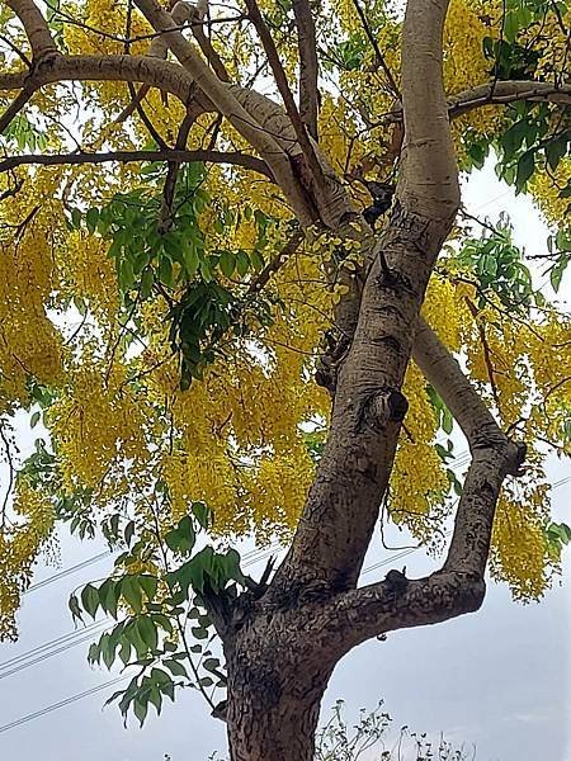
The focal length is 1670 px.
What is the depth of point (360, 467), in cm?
333.6
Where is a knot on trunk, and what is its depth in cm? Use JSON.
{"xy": [383, 409], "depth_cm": 336.6}
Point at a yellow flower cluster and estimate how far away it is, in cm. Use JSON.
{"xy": [97, 422], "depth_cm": 482.0}
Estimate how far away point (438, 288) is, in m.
5.074
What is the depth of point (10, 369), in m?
4.628
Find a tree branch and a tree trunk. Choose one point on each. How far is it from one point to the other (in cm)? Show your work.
Tree branch: pixel (481, 449), depth ≈ 379.0 cm
Tree trunk: pixel (274, 724), depth ≈ 318.1 cm
Gap across the image ≈ 68.2 cm
Depth gap = 379.0 - 318.1 = 60.9 cm
Straight-line distance = √(gap across the image² + depth gap²) = √(68.2² + 60.9²) = 91.4 cm
